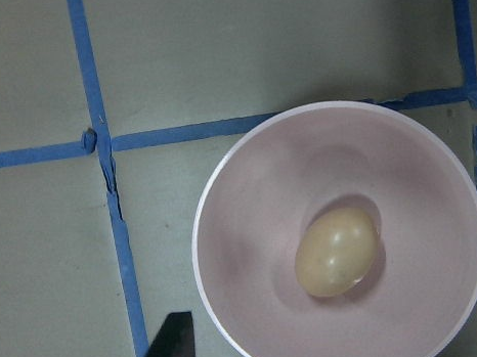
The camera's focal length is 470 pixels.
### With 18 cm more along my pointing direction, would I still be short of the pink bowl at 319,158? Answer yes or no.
no

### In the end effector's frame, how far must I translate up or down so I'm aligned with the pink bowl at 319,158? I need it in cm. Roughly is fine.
4 cm up

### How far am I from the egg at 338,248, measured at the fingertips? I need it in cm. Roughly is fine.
11 cm

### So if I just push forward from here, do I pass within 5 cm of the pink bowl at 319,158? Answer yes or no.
yes

